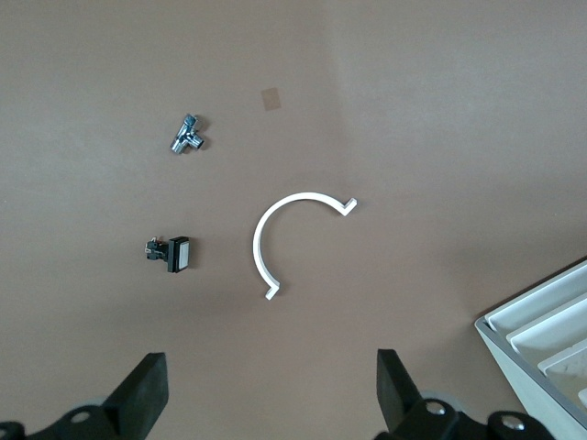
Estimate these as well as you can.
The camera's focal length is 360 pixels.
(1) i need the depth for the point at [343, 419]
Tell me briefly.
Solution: Seen from the camera, the point at [343, 419] lies at a depth of 23.2in.
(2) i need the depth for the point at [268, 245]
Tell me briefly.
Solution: Seen from the camera, the point at [268, 245] lies at a depth of 21.5in.
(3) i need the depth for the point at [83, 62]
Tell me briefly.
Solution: Seen from the camera, the point at [83, 62] lies at a depth of 20.2in.
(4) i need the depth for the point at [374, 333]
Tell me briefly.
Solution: Seen from the camera, the point at [374, 333] lies at a depth of 22.2in.
